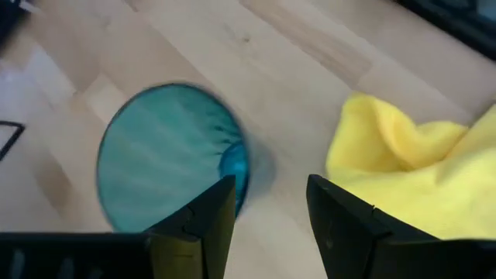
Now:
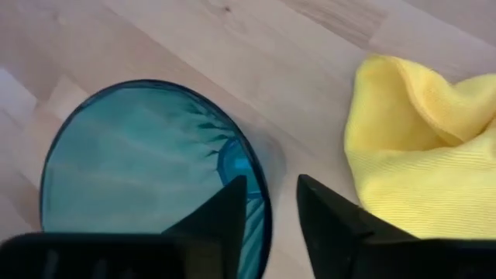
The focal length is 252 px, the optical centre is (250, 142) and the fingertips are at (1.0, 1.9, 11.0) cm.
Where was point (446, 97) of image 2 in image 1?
[409, 134]
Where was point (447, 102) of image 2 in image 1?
[410, 139]
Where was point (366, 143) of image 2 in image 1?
[343, 163]
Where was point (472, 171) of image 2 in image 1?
[418, 193]
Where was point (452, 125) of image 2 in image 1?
[410, 157]
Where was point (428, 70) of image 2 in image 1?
[399, 111]
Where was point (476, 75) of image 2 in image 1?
[434, 121]
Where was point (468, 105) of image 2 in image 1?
[425, 143]
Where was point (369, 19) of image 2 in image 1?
[359, 66]
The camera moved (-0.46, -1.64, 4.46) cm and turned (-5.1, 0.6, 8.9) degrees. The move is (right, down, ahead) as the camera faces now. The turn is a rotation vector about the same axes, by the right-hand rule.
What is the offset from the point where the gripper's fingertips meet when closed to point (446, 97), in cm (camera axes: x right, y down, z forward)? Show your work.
In image 1: (409, 134)
Lens distortion: small
Corrected for the turn = (409, 134) rotated by (5.1, -0.6, -8.9) degrees = (402, 87)
Shift in x = 402 − 446 = -44 px
Pixels from centre = 402 − 250 = 152 px
Depth = (focal length × move right − pixels from centre × move ahead) ÷ shift = (252 × (-0.46) − 152 × 4.46) ÷ (-44) = (-115.92 − 677.92) ÷ (-44) = -793.84 ÷ (-44) = 18.0 cm
Right of the camera ≈ 14.3 cm
Down from the camera ≈ -3.3 cm
From the fingertips = (right, down, depth) − fingertips = (14.3, -3.3, 18.0) − (1.0, 1.9, 11.0) = (13.3, -5.2, 7.0) cm
Between the fingers? no
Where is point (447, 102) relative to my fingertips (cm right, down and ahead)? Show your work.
In image 1: (410, 139)
Lens distortion: small
Corrected for the turn = (410, 139) rotated by (5.1, -0.6, -8.9) degrees = (404, 92)
Shift in x = 404 − 447 = -43 px
Pixels from centre = 404 − 250 = 154 px
Depth = (focal length × move right − pixels from centre × move ahead) ÷ shift = (252 × (-0.46) − 154 × 4.46) ÷ (-43) = (-115.92 − 686.84) ÷ (-43) = -802.76 ÷ (-43) = 18.7 cm
Right of the camera ≈ 14.9 cm
Down from the camera ≈ -3.0 cm
From the fingertips = (right, down, depth) − fingertips = (14.9, -3.0, 18.7) − (1.0, 1.9, 11.0) = (13.9, -4.9, 7.7) cm
Between the fingers? no
